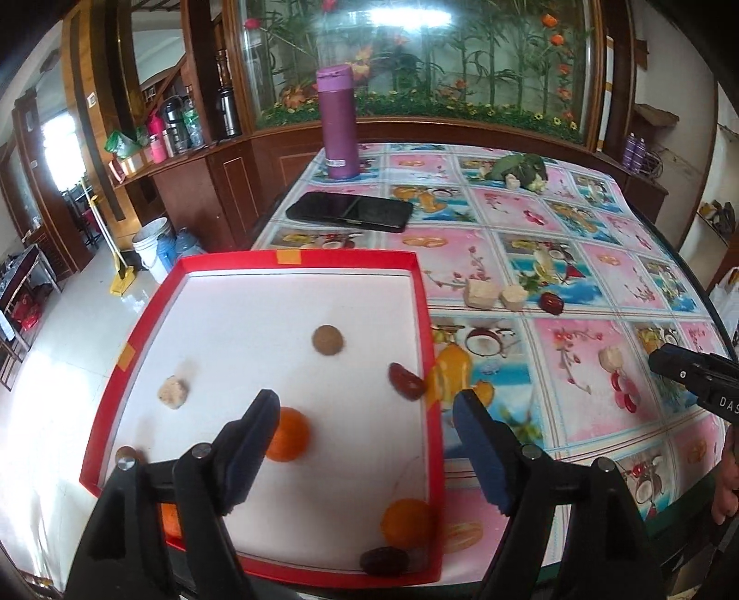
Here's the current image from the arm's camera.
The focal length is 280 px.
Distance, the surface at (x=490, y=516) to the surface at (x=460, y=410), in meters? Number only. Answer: 0.105
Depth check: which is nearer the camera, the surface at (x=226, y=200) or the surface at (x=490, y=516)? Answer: surface at (x=490, y=516)
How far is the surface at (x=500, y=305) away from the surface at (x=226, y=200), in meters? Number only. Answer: 1.478
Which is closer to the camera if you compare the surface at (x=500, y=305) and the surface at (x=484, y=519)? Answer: surface at (x=484, y=519)
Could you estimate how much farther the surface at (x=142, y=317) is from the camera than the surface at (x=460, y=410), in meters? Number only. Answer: 0.116
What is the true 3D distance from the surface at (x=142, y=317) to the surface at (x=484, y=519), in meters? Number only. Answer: 0.326
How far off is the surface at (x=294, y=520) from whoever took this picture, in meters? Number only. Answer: 0.136
